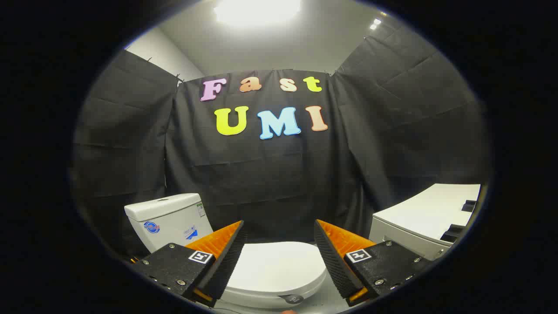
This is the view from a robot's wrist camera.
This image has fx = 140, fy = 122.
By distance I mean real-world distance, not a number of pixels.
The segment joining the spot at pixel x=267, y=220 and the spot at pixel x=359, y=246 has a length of 1.18 m.
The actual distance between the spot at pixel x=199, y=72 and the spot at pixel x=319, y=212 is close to 3.40 m.
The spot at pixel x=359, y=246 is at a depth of 0.09 m.
